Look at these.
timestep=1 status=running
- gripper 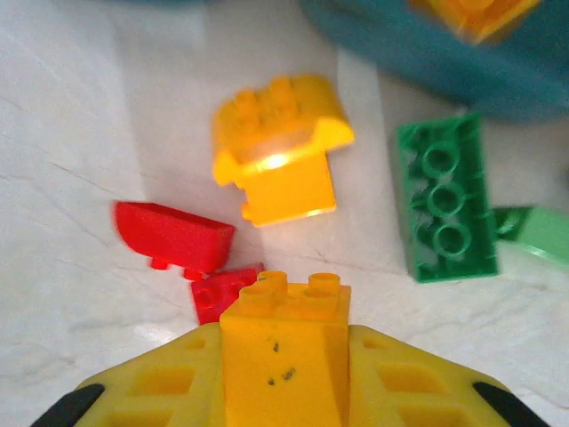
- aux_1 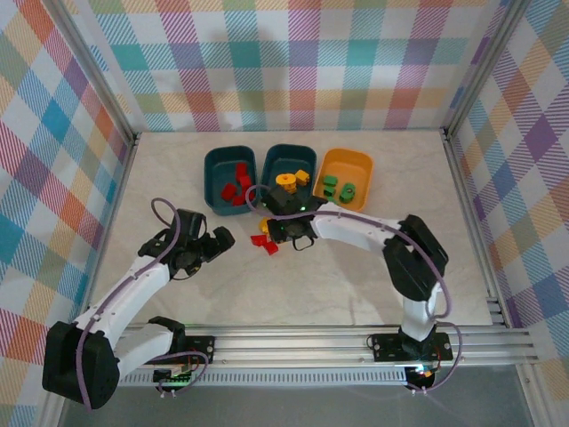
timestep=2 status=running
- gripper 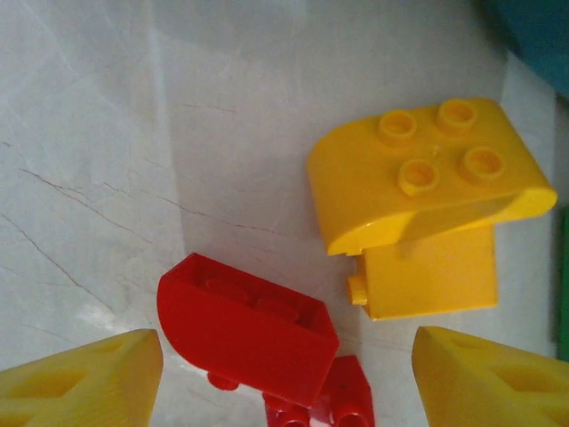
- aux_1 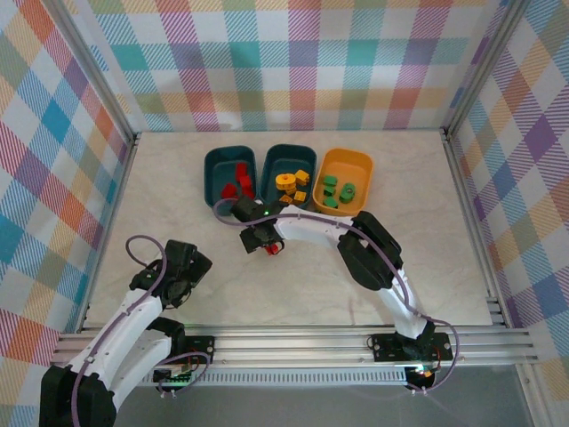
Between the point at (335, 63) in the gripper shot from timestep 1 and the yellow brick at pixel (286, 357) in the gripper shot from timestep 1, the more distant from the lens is the point at (335, 63) in the gripper shot from timestep 1.
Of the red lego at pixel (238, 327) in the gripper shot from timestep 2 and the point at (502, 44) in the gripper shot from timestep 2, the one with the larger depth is the point at (502, 44) in the gripper shot from timestep 2.
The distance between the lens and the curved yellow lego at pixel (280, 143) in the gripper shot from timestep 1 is 142mm.
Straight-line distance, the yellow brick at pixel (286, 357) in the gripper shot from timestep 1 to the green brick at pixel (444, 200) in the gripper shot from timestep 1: 95mm.
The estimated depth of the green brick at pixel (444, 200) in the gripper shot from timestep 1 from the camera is 139mm.
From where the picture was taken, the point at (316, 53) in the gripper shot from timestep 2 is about 112mm away.
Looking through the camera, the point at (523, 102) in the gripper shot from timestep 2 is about 113mm away.
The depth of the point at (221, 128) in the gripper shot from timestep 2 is 113mm.
